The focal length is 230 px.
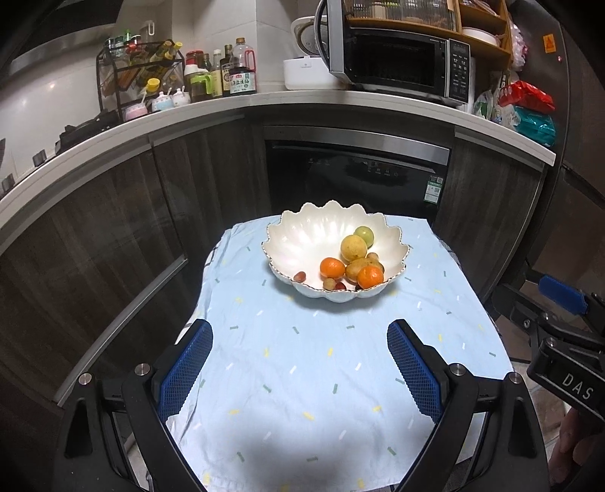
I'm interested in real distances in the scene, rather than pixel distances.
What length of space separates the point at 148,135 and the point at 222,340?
0.451 meters

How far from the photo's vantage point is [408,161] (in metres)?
0.565

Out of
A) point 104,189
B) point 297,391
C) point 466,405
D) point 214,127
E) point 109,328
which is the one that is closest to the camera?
point 466,405

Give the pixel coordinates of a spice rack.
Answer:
[140, 76]

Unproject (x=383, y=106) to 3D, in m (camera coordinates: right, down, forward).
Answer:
(0.214, -0.383, 0.474)

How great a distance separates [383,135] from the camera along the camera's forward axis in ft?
1.796

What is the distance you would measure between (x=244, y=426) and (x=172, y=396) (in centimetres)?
24.2

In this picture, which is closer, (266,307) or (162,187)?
(266,307)

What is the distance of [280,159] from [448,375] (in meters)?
0.781

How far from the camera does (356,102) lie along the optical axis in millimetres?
498

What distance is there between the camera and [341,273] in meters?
0.414

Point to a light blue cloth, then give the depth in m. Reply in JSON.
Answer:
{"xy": [303, 371], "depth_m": 0.304}

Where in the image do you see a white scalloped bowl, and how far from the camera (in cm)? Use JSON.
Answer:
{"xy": [303, 242], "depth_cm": 51.6}

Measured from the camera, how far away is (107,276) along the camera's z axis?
385 millimetres

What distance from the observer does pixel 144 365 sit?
0.067 metres

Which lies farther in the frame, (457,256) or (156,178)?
(457,256)

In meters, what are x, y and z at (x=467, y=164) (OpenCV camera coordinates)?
(0.462, -0.253, 0.477)

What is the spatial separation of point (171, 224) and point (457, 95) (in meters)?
0.962

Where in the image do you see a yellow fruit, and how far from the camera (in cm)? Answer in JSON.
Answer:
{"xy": [354, 248], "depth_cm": 43.7}

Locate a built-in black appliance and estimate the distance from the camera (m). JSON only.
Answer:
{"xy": [356, 178], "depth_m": 0.671}

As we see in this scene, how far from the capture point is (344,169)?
66.9 cm

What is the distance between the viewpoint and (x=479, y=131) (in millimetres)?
385
